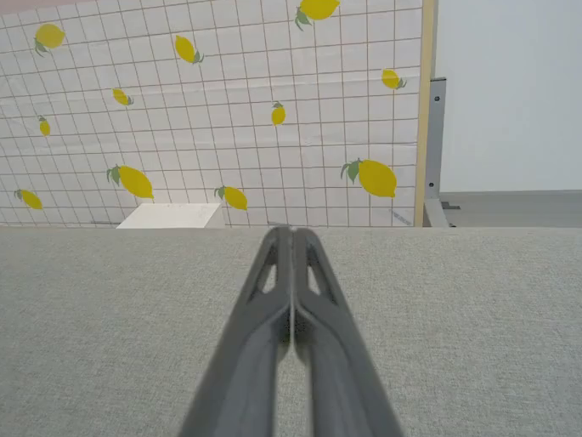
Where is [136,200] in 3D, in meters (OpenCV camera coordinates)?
(-0.399, -0.048, 1.073)

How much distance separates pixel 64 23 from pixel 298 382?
3.099ft

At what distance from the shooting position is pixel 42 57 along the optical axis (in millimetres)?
918

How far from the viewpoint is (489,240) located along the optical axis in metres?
0.408

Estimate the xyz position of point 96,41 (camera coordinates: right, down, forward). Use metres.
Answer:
(-0.422, -0.386, 0.878)

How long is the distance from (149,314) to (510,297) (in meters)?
0.282

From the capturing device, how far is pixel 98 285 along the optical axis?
38.5 cm

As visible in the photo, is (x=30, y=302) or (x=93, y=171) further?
(x=93, y=171)

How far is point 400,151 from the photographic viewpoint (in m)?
0.880

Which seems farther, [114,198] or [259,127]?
[114,198]

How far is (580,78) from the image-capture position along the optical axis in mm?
921

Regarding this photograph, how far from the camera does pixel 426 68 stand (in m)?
0.795

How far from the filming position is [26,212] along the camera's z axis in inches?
45.85

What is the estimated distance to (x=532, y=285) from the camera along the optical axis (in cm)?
33.6

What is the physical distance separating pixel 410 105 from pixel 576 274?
55.7cm

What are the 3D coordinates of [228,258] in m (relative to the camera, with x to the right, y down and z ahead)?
(-0.060, 0.039, 0.413)

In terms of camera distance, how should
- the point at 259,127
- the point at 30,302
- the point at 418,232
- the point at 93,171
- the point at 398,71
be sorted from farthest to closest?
1. the point at 93,171
2. the point at 259,127
3. the point at 398,71
4. the point at 418,232
5. the point at 30,302

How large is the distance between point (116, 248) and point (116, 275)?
0.064 m

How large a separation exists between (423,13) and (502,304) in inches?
24.44

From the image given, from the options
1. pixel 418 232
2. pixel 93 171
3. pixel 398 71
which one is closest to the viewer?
pixel 418 232

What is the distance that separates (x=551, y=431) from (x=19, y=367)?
1.132 ft

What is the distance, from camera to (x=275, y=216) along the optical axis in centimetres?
101.6

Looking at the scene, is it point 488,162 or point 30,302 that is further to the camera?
point 488,162
